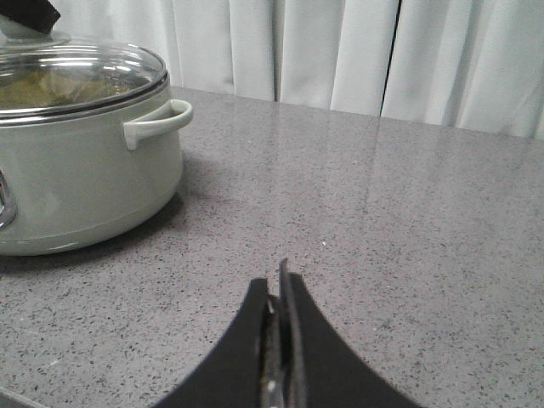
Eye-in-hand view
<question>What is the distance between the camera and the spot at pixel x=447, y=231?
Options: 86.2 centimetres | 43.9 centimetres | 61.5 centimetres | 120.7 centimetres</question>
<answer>43.9 centimetres</answer>
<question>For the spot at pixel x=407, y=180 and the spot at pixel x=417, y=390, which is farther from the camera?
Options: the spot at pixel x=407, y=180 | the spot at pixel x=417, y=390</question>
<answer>the spot at pixel x=407, y=180</answer>
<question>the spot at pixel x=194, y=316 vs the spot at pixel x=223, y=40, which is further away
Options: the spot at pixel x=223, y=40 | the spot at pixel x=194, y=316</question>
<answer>the spot at pixel x=223, y=40</answer>
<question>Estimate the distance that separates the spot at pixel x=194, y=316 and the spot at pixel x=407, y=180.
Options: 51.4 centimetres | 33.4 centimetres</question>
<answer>33.4 centimetres</answer>
